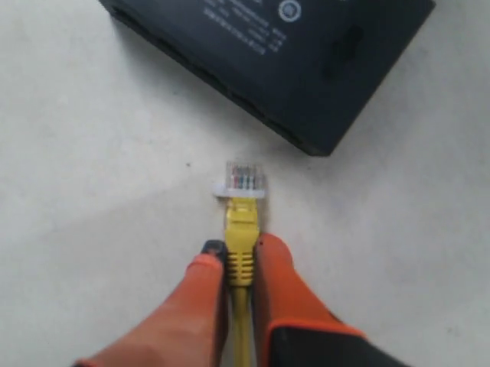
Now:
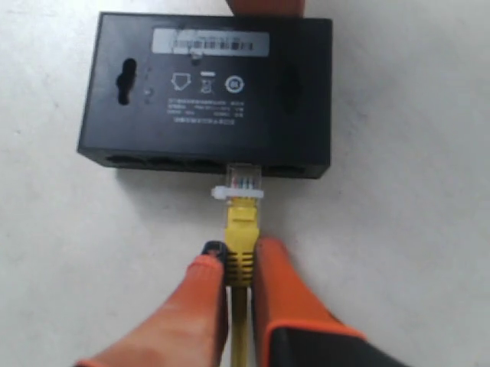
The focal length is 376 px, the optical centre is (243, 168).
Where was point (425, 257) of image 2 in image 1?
[425, 245]
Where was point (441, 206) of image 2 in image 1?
[460, 199]
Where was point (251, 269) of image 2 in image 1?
moved
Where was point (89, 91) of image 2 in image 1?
out of view
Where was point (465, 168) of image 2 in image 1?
out of view
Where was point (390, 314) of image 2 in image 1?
[371, 291]
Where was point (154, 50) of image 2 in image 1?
out of view
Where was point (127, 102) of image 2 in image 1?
out of view
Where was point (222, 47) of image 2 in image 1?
out of view
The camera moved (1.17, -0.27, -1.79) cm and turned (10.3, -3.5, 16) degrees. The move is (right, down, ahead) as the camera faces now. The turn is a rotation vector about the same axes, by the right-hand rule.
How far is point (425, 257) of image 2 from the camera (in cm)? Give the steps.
In image 1: (425, 245)
Lens distortion: small
With the camera's turn undone = (425, 245) rotated by (-10.3, 3.5, -16) degrees = (488, 260)
Shift in x = 488 − 425 = 63 px
Pixels from centre = 488 − 243 = 245 px
Depth = (focal length × move right − pixels from centre × move ahead) ÷ shift = (376 × 1.17 − 245 × (-1.79)) ÷ 63 = (439.92 − (-438.55)) ÷ 63 = 878.47 ÷ 63 = 13.9 cm
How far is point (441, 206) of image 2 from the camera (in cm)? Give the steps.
In image 1: (460, 199)
Lens distortion: small
With the camera's turn undone = (460, 199) rotated by (-10.3, 3.5, -16) degrees = (505, 202)
Shift in x = 505 − 441 = 64 px
Pixels from centre = 505 − 243 = 262 px
Depth = (focal length × move right − pixels from centre × move ahead) ÷ shift = (376 × 1.17 − 262 × (-1.79)) ÷ 64 = (439.92 − (-468.98)) ÷ 64 = 908.9 ÷ 64 = 14.2 cm
